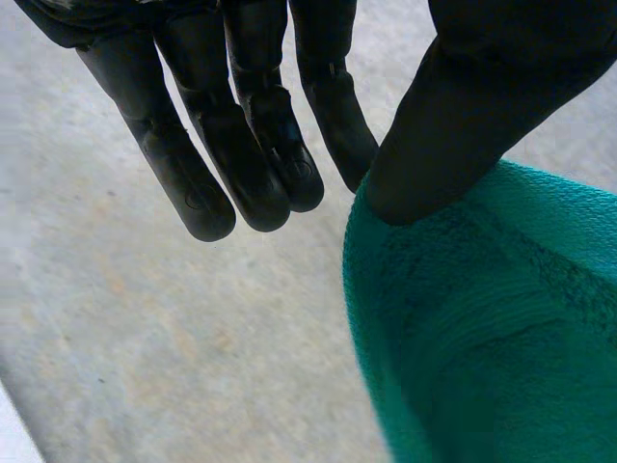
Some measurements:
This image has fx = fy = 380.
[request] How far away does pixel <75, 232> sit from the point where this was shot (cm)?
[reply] around 66.5 centimeters
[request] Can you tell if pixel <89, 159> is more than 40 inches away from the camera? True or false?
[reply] false
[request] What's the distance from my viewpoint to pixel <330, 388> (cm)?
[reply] around 65.0 centimeters
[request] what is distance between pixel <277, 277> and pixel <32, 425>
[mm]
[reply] around 455 millimeters
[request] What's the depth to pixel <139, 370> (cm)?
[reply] around 63.0 centimeters
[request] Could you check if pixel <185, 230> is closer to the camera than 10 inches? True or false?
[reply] false
